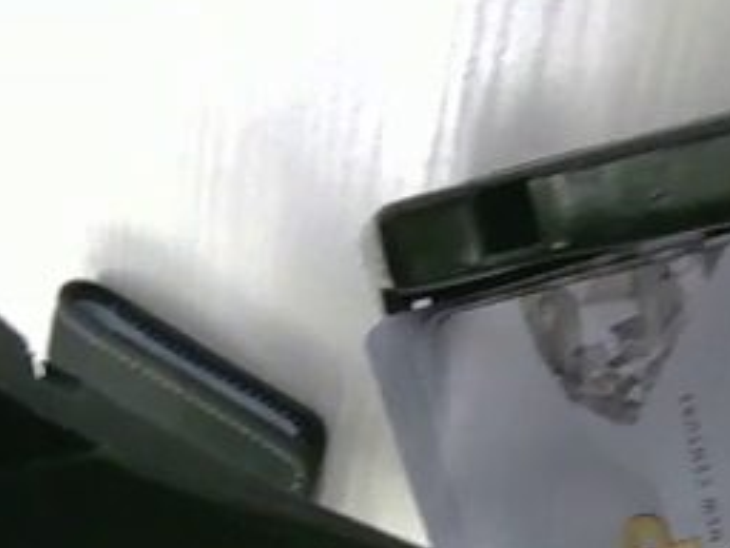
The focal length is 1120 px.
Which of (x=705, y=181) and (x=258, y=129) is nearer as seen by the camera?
(x=705, y=181)

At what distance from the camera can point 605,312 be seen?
15.3cm

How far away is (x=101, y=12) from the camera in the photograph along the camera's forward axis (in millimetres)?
258

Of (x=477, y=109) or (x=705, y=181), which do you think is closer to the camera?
(x=705, y=181)

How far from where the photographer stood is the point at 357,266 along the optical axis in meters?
0.229

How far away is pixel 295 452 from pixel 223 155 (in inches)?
2.48

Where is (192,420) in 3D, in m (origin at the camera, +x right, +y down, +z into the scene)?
(-0.036, 0.032, 0.245)

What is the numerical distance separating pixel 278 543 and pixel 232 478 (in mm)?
13

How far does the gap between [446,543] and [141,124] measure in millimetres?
133

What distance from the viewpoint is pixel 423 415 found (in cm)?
16.0

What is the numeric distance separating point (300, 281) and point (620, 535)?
103mm

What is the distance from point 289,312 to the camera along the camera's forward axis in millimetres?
242

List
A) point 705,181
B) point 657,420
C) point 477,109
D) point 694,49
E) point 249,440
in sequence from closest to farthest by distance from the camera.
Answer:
point 705,181 → point 657,420 → point 694,49 → point 477,109 → point 249,440

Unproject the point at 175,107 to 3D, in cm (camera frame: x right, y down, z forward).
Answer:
(-3.8, -3.4, 25.1)

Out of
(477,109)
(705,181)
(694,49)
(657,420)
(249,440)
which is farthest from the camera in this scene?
(249,440)

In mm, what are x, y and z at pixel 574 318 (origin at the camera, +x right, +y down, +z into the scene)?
(29, 6, 154)

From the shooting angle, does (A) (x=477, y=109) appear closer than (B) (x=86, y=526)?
No

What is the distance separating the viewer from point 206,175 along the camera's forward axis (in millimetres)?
249

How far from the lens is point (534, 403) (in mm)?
156

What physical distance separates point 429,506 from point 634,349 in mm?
37

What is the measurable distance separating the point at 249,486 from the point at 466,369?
0.151ft

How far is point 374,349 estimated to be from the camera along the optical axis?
162 millimetres

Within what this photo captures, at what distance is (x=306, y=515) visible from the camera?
0.598 ft
